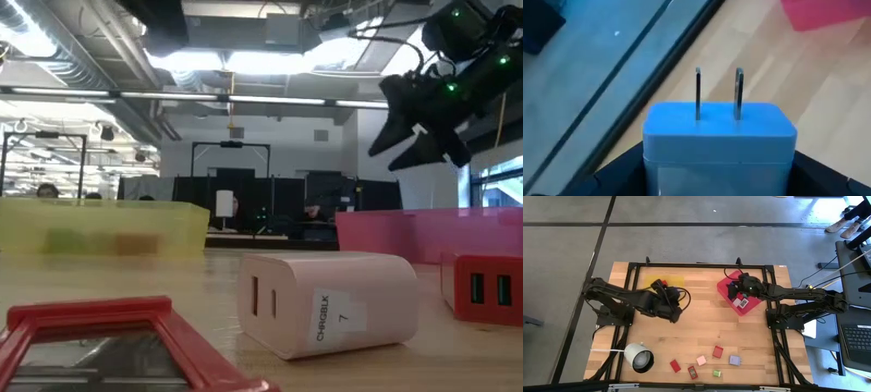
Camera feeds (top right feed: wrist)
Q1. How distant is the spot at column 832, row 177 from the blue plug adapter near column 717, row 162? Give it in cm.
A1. Just about 3.1 centimetres.

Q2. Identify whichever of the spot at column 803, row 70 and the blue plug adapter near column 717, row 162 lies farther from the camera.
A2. The spot at column 803, row 70 lies farther out.

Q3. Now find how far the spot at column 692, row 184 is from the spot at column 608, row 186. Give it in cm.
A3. approx 2.6 centimetres

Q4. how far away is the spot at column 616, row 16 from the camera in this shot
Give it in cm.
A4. Depth: 224.5 centimetres.

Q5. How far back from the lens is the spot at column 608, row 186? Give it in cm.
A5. 6.6 centimetres.

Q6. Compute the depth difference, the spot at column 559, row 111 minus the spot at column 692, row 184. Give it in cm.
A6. Estimated 192.5 centimetres.

